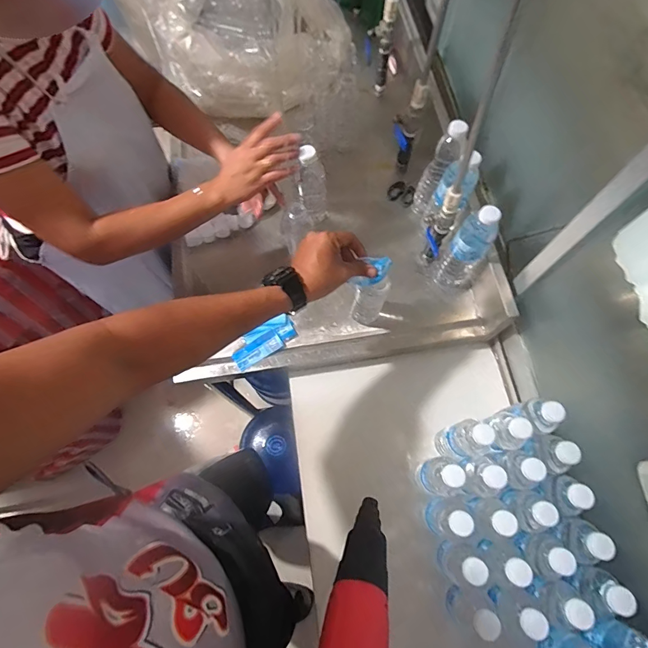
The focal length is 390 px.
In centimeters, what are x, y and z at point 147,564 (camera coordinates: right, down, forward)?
(-18.5, 25.3, 40.9)

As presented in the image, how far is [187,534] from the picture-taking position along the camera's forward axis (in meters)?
0.494

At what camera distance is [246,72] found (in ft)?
2.984

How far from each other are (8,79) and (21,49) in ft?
0.164

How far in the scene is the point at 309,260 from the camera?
0.568 metres

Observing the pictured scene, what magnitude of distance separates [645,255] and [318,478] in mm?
606

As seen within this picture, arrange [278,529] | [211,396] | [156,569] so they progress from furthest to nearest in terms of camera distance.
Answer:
1. [211,396]
2. [278,529]
3. [156,569]

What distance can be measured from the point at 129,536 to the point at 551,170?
871 millimetres

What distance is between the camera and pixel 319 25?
3.377ft

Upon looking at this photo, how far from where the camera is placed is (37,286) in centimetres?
103.0

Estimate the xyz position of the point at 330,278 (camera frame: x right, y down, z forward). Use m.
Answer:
(0.009, -0.065, 0.561)

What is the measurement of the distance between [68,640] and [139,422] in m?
1.534

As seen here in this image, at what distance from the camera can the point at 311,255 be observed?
22.40 inches

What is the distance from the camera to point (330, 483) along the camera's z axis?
2.393ft

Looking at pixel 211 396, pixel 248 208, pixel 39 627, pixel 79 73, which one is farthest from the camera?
pixel 211 396

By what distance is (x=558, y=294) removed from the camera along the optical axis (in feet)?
2.194

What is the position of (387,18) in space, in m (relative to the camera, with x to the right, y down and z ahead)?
(0.139, -0.669, 0.852)

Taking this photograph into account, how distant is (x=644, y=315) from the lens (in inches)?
18.33

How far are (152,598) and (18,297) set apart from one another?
963 mm

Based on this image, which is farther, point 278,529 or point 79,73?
point 278,529

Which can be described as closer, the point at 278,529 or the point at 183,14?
the point at 183,14

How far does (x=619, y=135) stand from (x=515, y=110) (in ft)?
0.634

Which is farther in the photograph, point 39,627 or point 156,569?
point 156,569
